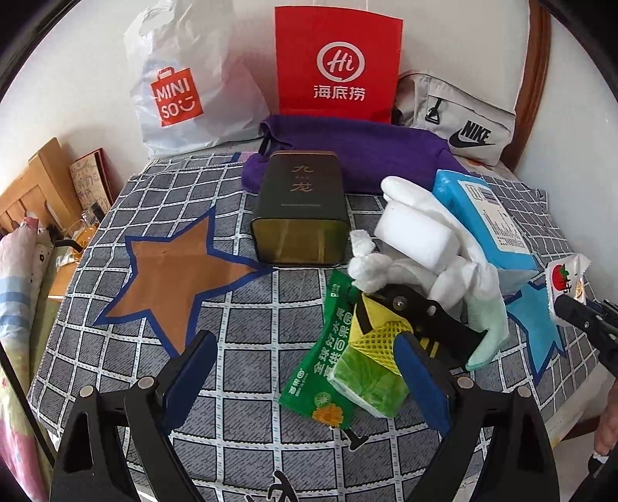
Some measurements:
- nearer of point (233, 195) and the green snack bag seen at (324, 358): The green snack bag seen at (324, 358)
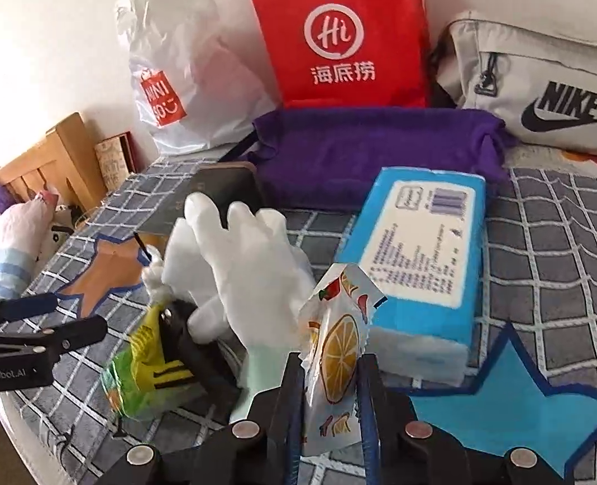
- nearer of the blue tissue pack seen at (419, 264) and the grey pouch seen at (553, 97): The blue tissue pack
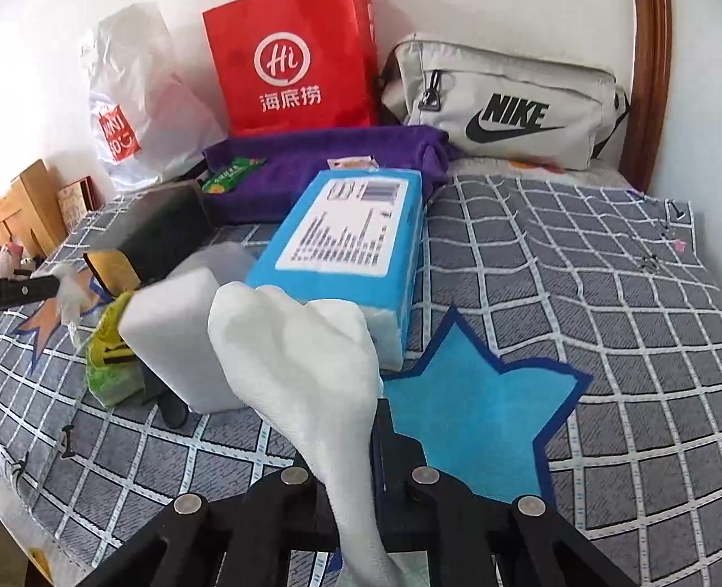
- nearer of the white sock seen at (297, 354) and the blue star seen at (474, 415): The white sock
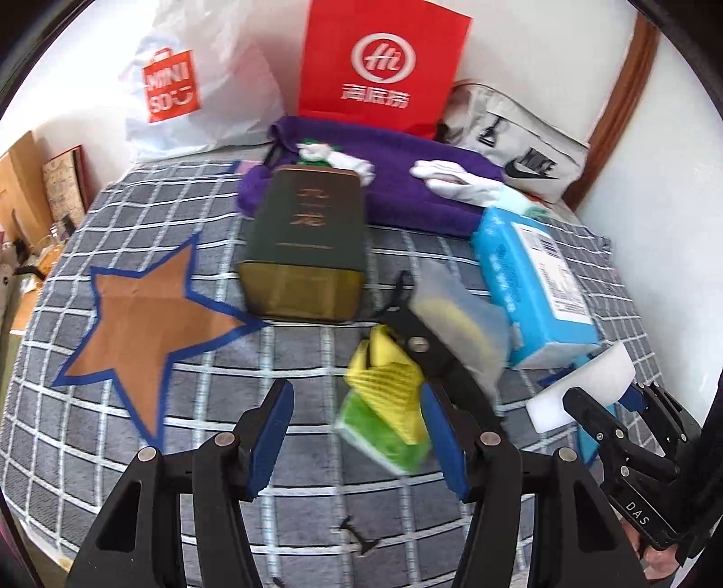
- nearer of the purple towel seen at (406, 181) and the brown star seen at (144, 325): The brown star
